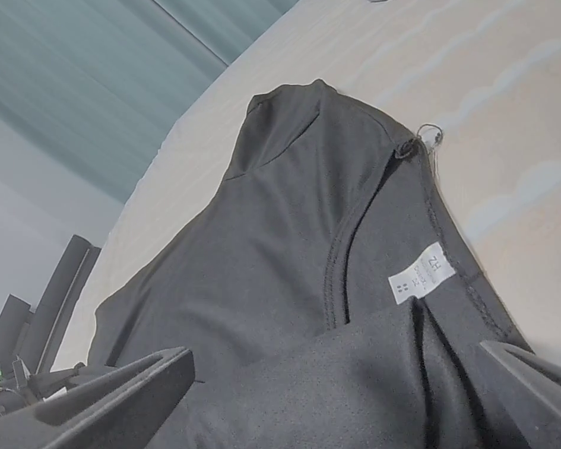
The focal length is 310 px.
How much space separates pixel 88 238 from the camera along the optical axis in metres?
2.232

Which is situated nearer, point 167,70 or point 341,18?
point 341,18

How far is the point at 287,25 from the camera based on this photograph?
82.6 centimetres

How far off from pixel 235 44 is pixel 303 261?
1.657 meters

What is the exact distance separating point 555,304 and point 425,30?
27.1cm

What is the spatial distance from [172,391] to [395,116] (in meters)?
0.217

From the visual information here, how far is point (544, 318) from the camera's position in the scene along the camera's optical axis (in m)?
0.086

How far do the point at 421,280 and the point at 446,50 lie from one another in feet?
0.636

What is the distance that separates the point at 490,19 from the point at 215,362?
34.3cm

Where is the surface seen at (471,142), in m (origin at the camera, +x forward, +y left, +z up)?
(0.149, -0.107, 0.046)

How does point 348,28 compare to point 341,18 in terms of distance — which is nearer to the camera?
point 348,28

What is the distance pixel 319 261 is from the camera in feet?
0.629

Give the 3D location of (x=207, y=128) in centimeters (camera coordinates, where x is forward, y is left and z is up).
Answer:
(73.3, 18.3, 23.2)

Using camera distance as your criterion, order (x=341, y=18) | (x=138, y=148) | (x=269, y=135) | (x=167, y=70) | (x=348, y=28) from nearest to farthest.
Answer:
(x=269, y=135)
(x=348, y=28)
(x=341, y=18)
(x=167, y=70)
(x=138, y=148)

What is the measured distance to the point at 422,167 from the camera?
0.540 ft

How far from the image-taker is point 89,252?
2.143 m

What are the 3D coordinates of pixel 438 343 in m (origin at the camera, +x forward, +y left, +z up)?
(0.110, -0.062, -0.049)

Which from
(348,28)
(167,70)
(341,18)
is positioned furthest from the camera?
(167,70)

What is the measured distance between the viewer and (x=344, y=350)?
0.428ft

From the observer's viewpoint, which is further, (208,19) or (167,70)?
(167,70)

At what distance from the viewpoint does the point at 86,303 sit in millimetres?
805

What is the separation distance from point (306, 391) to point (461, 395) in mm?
67

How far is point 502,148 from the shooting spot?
13.1 centimetres
